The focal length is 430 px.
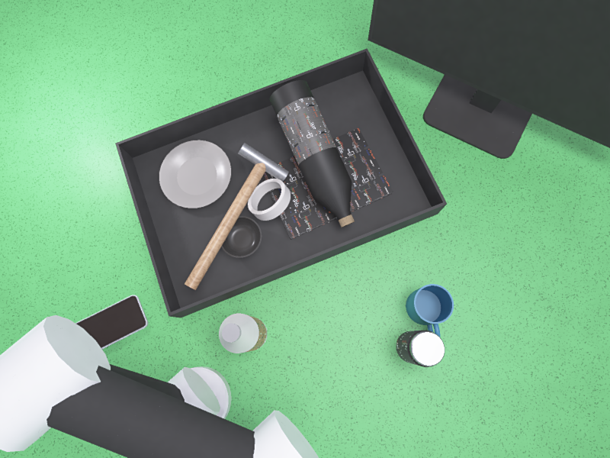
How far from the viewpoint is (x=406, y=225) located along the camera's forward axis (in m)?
0.917

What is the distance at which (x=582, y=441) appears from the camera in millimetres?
817

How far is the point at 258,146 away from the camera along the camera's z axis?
39.13 inches

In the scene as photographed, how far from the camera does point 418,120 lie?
0.997m

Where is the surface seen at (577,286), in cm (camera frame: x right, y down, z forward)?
(56.9, 12.0, 88.9)

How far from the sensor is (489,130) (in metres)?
0.973

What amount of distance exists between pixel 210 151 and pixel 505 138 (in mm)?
672

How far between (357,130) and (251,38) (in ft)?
1.224

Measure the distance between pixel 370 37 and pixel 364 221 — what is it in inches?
16.21

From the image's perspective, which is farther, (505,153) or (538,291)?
(505,153)

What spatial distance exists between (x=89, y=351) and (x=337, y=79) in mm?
801

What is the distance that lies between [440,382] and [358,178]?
45.7cm

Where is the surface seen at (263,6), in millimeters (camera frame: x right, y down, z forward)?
(-107, -571, 1094)

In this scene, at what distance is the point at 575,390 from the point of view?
33.06 inches

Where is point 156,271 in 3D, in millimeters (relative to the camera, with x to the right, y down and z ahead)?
(-298, 85, 856)

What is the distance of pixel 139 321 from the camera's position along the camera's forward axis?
899 millimetres

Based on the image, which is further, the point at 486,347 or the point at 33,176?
the point at 33,176

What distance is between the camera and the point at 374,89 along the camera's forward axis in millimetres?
1004

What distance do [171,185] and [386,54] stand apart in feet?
1.987

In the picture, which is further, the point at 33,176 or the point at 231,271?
the point at 33,176

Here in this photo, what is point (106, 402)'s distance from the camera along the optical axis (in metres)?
0.456
